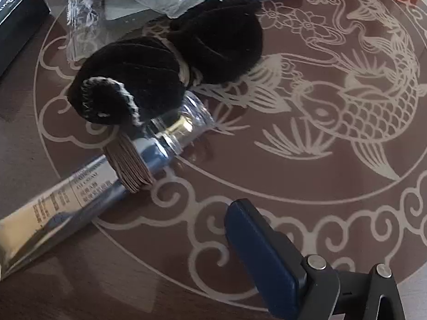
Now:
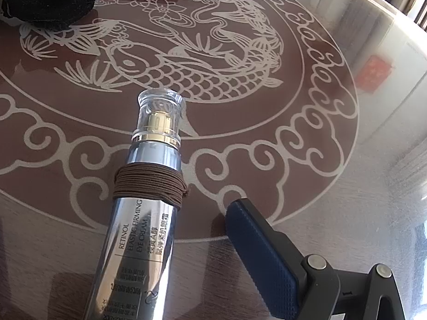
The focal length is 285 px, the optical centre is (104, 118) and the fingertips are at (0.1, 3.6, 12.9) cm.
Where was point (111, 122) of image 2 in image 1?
[337, 194]
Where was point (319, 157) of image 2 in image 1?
out of view
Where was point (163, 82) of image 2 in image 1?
[358, 126]
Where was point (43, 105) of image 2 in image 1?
[272, 198]
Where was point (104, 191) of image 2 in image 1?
[351, 267]
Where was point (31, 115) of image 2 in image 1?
[263, 214]
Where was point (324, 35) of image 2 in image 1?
[424, 7]
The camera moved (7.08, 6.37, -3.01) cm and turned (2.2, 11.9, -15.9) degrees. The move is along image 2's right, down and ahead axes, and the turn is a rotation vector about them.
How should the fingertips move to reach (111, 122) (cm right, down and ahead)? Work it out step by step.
In image 1: (337, 194)
Lens distortion: too large to triangulate
Estimated depth ≈ 14.4 cm
Right of the camera = (x − centre x) × depth / focal length = (111 − 104) × 14.4 / 285 = 0.4 cm
Down from the camera = (y − centre y) × depth / focal length = (122 − 118) × 14.4 / 285 = 0.2 cm
Offset = (right, down, depth) − fingertips = (0.4, 0.2, 14.4) − (0.1, 3.6, 12.9) = (0.3, -3.4, 1.5) cm
Between the fingers? no
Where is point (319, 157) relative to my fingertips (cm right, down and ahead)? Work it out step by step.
In image 1: out of view, so can't triangulate
Estimated depth ≈ 13.0 cm
Right of the camera ≈ 12.5 cm
Down from the camera ≈ 2.3 cm
Offset = (right, down, depth) − fingertips = (12.5, 2.3, 13.0) − (0.1, 3.6, 12.9) = (12.4, -1.3, 0.1) cm
Between the fingers? no
